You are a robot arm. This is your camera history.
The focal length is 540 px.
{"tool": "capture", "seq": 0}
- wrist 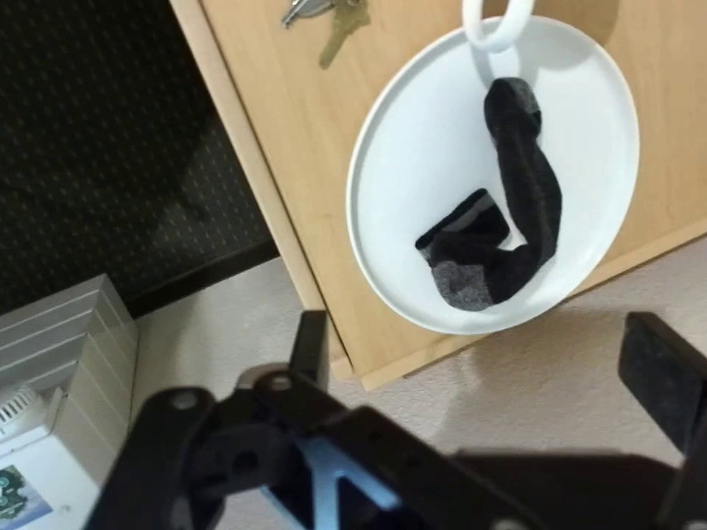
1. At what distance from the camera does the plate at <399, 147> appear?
0.415 meters
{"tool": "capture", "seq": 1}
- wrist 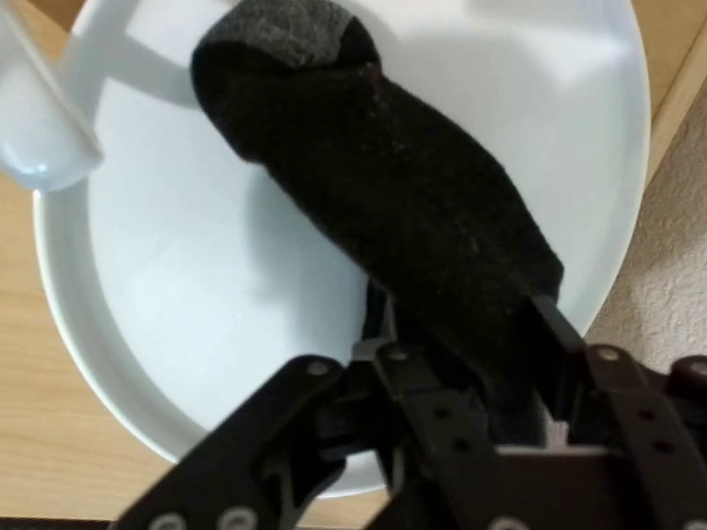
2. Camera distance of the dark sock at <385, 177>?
0.162 meters
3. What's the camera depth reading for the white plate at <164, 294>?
0.196 meters
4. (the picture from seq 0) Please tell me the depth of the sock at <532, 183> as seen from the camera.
0.381 meters
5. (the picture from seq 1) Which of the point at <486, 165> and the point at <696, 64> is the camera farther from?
The point at <696, 64>
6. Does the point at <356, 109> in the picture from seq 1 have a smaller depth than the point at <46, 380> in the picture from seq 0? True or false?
True
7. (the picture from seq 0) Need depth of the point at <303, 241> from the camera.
0.437 meters
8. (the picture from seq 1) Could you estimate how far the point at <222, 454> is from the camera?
0.093 meters
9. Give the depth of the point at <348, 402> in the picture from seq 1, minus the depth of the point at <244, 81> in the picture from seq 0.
-0.264 meters
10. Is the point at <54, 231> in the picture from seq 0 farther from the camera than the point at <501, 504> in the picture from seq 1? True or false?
True
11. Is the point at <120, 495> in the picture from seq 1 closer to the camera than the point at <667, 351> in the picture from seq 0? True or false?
False
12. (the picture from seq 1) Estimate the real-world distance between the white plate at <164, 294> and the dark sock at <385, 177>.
0.092 meters
